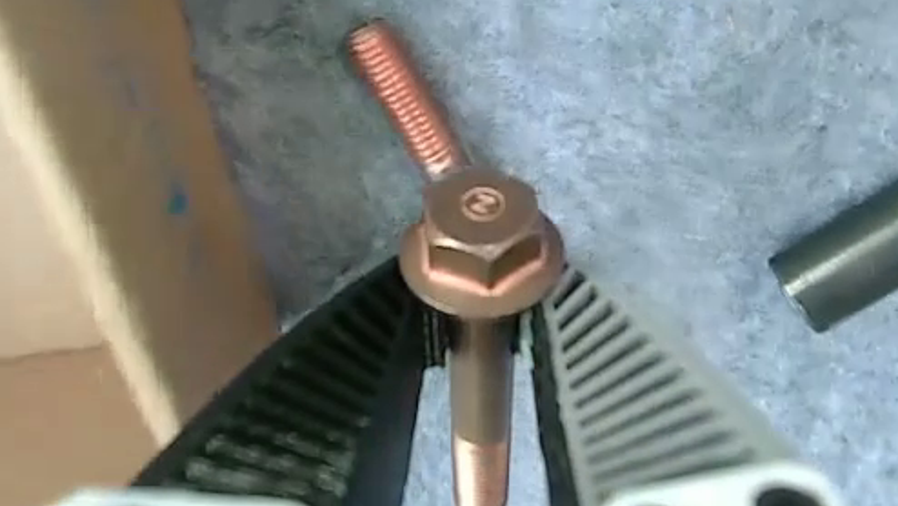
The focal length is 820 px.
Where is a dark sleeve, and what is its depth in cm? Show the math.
Position in the image: (869, 248)
Edge pixels: (845, 210), (891, 291)
Span in pixels = √((891 − 845)² + (291 − 210)²) = 93 px
Physical span ≈ 1.7 cm
Depth = focal length × physical span ÷ span in pixels = 820 × 1.7 ÷ 93 = 15.0 cm
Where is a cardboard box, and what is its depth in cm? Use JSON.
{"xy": [39, 157], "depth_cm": 11.2}
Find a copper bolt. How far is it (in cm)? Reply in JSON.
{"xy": [482, 426], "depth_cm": 13.0}
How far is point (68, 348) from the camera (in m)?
0.185
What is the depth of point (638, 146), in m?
0.166
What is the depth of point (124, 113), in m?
0.131
